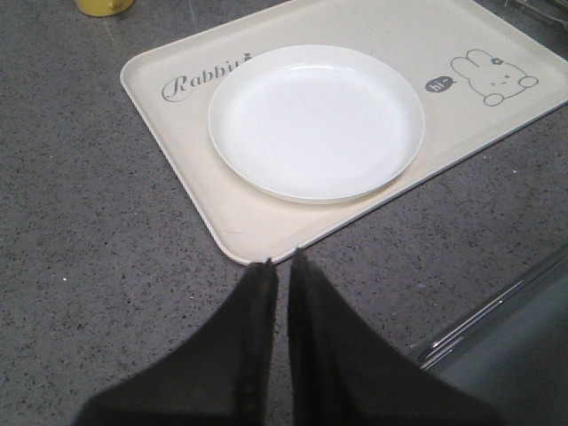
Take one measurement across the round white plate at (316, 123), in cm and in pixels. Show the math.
Real span ≈ 18.1 cm
Opposite edges: (209, 124), (423, 124)
Apparent span = 423 − 209 = 214 px
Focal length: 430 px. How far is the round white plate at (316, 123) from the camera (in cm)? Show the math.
Distance from the camera = focal length × real span / apparent span = 430 × 18.1 / 214 = 36.4 cm
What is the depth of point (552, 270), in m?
0.31
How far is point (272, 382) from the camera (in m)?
0.27
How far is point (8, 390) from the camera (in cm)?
26.6
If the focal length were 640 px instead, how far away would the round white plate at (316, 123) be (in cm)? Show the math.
Distance from the camera = focal length × real span / apparent span = 640 × 18.1 / 214 = 54.1 cm
